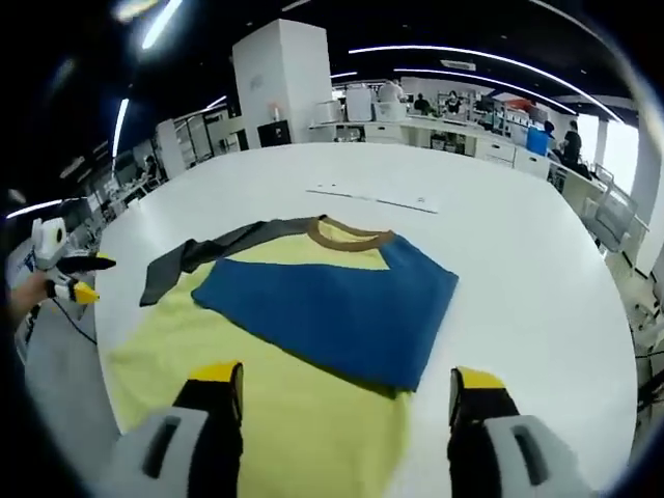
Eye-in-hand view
* **depth at the brown collar at column 348, row 237:** 12 inches
* **range to the surface at column 409, row 320:** 8 inches
* **distance from camera to the blue sleeve at column 332, row 301:** 9 inches
